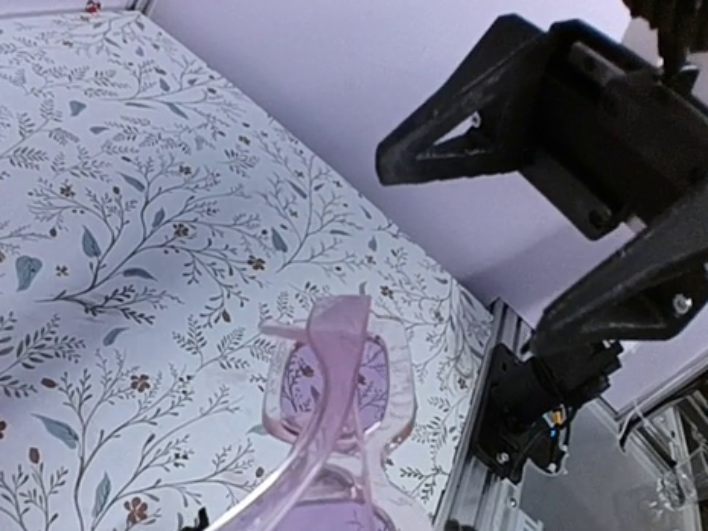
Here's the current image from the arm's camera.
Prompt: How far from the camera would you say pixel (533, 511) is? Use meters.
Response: 0.463 m.

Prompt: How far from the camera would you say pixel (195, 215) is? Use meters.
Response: 0.462 m.

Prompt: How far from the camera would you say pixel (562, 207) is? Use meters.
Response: 0.203 m.

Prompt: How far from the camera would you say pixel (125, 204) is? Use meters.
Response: 0.414 m.

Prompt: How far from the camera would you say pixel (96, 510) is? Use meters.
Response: 0.241 m.

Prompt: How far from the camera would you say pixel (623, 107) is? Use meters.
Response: 0.158 m.

